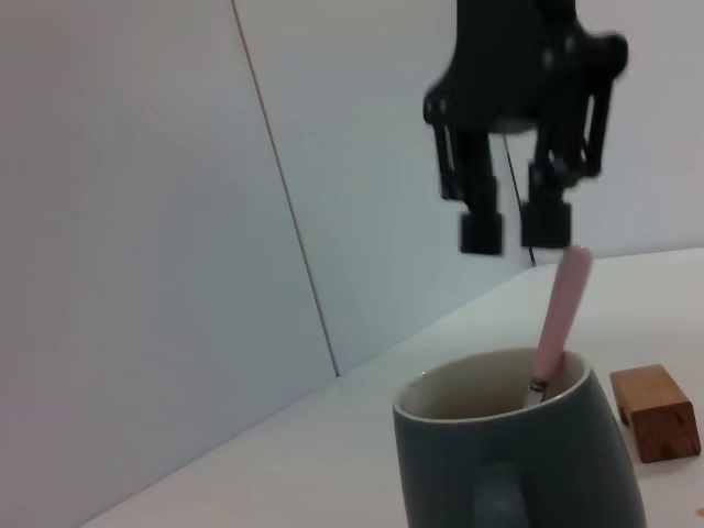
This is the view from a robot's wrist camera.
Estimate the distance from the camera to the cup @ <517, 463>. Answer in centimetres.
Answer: Approx. 22.8 cm
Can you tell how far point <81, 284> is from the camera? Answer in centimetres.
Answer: Approx. 48.8 cm
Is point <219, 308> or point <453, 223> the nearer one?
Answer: Point <219, 308>
